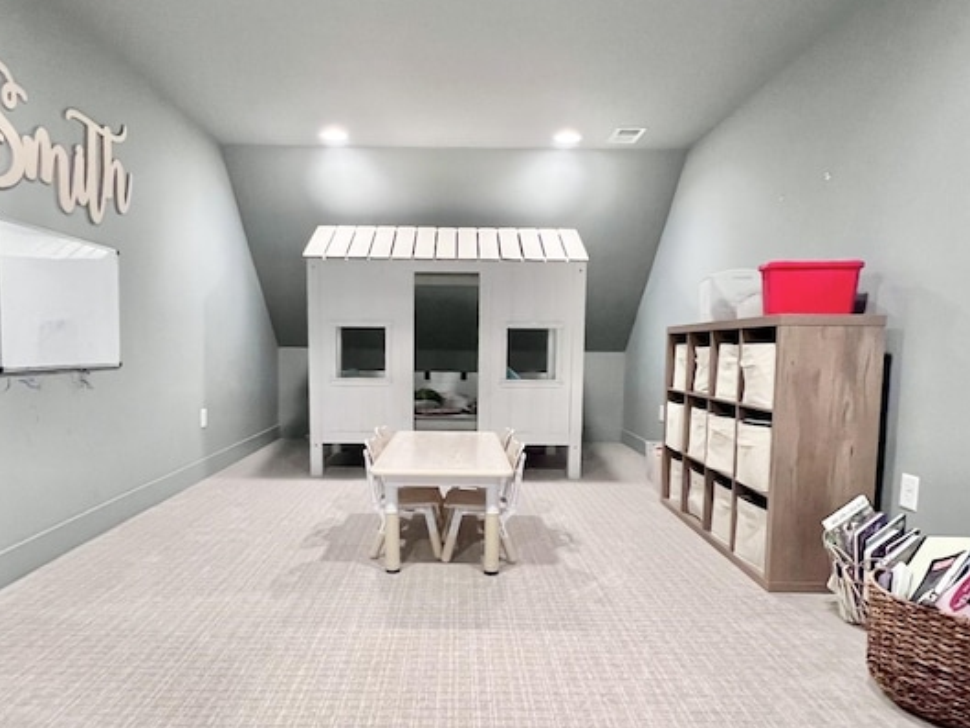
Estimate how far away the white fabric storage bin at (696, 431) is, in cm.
432.2
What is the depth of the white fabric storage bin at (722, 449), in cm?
387.5
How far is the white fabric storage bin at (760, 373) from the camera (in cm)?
337.7
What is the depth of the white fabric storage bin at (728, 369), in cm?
374.6
